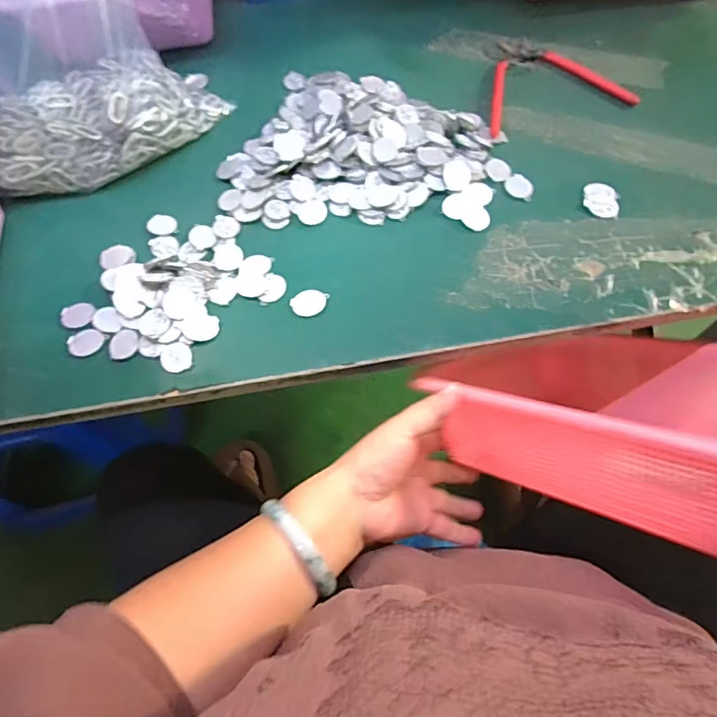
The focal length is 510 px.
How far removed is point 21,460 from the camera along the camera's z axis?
3.270 feet

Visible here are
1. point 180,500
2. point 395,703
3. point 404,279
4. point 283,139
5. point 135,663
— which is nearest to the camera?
point 395,703

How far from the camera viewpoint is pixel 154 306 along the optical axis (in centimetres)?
38.7

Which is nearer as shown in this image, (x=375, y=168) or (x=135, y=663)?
(x=135, y=663)

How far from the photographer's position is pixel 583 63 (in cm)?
50.2

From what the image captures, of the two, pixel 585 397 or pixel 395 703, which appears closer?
pixel 395 703

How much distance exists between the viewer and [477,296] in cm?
39.4

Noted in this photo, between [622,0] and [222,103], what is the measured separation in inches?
17.19

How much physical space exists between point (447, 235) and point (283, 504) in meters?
0.248

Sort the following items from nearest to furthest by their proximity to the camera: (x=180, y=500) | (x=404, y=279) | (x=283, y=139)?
1. (x=404, y=279)
2. (x=283, y=139)
3. (x=180, y=500)

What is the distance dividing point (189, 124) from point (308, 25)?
207 millimetres

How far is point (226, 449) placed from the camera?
1052 millimetres

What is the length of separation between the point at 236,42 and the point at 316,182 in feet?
0.792

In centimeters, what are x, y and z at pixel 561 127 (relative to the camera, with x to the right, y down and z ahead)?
(18.8, -21.5, 47.2)

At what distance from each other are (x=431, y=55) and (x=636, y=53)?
200mm

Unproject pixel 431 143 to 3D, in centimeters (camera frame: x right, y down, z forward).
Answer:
(6.4, -18.9, 44.6)

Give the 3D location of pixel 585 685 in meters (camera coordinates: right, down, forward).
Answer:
(0.071, 0.103, 0.159)

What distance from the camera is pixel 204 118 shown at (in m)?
0.481

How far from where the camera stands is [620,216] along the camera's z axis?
1.380 ft

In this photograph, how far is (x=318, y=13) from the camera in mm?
572

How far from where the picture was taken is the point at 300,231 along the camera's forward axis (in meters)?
0.428

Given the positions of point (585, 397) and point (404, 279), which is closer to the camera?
point (404, 279)

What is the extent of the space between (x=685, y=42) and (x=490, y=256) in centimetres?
33.2
